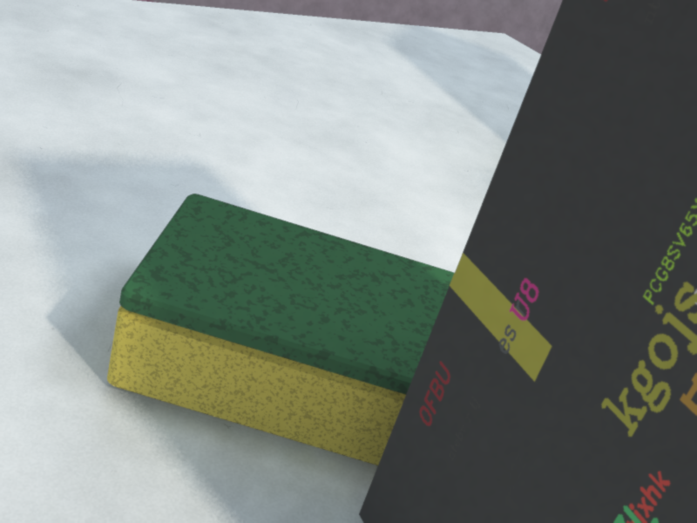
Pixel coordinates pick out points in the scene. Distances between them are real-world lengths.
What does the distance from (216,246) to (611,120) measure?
5.64 inches

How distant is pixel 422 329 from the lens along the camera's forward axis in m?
0.255

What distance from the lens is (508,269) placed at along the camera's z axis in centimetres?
17.6

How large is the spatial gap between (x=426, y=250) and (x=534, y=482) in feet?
0.686

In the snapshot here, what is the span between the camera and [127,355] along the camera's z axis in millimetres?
240

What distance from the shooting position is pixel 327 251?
279 millimetres

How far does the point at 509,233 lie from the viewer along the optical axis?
17.5 centimetres

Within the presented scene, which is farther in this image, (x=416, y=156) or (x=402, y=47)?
(x=402, y=47)

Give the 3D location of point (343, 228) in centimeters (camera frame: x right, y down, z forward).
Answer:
(-0.2, -1.4, 37.0)

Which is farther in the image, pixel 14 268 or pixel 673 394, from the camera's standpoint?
pixel 14 268

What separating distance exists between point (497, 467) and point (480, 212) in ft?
0.179

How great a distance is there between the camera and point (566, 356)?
0.531 ft

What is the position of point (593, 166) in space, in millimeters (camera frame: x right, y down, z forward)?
(45, -17, 155)

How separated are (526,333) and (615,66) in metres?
0.055

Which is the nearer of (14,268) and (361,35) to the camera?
(14,268)

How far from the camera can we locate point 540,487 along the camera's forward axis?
0.555 feet

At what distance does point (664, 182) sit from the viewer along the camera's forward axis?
0.142 m
